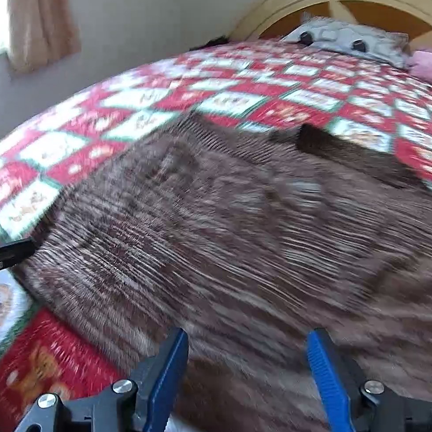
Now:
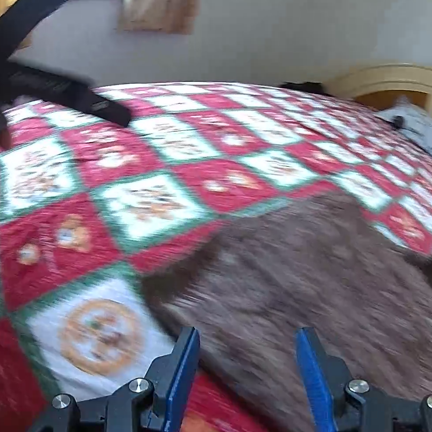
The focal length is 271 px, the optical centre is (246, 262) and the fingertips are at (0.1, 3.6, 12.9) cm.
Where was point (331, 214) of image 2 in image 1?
[163, 136]
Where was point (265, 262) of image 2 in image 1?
[85, 203]
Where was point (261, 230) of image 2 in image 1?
[84, 181]
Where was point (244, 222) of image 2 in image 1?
[74, 183]
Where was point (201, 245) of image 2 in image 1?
[47, 216]
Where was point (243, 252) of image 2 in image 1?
[69, 205]
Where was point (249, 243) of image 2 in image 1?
[73, 196]
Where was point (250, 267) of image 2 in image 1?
[76, 214]
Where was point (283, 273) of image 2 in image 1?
[100, 205]
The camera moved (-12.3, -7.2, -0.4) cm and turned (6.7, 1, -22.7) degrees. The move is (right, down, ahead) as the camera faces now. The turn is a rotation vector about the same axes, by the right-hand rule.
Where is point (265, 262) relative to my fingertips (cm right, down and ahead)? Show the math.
Same point in image 1: (85, 203)
Lens distortion: too large to triangulate
Depth by eye ≈ 19.7 cm
Right of the camera = (x - centre x) * depth / focal length = (265 - 246) * 19.7 / 271 = 1.4 cm
Down from the camera = (y - centre y) * depth / focal length = (262 - 262) * 19.7 / 271 = 0.0 cm
Offset = (right, down, depth) - fingertips = (1.4, 0.0, 19.7) - (0.1, 3.6, 12.9) = (1.3, -3.6, 6.8) cm
Between the fingers? no
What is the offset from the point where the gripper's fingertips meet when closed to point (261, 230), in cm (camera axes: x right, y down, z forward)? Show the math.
Same point in image 1: (84, 181)
Lens distortion: too large to triangulate
Depth by eye ≈ 21.2 cm
Right of the camera = (x - centre x) * depth / focal length = (261 - 246) * 21.2 / 271 = 1.2 cm
Down from the camera = (y - centre y) * depth / focal length = (230 - 262) * 21.2 / 271 = -2.5 cm
Offset = (right, down, depth) - fingertips = (1.2, -2.5, 21.2) - (0.1, 3.6, 12.9) = (1.1, -6.1, 8.3) cm
Between the fingers? no
